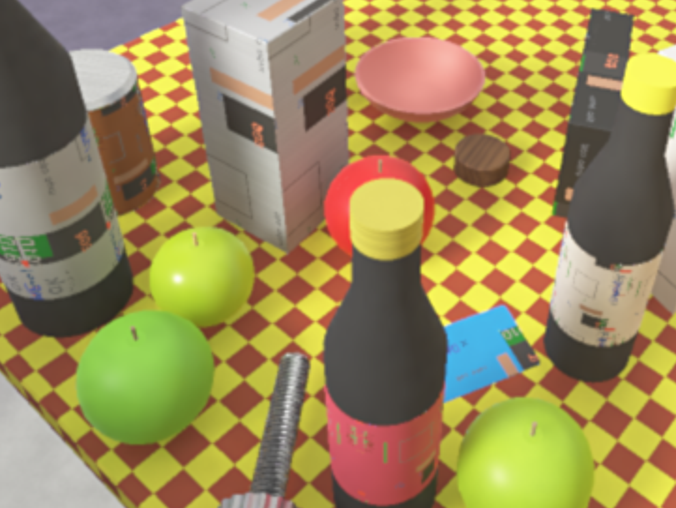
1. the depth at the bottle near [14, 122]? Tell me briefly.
Depth: 18.6 inches.
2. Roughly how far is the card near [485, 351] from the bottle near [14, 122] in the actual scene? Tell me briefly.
Straight line: 12.6 inches.
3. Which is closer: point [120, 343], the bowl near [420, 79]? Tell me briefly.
point [120, 343]
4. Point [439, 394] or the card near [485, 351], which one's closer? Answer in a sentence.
It's point [439, 394].
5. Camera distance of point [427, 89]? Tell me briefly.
Roughly 30.2 inches.
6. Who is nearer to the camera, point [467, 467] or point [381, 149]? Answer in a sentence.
That would be point [467, 467].
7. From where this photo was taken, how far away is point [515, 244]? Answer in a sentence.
I'd estimate 25.1 inches.
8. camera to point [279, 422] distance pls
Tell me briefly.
Close to 20.2 inches.
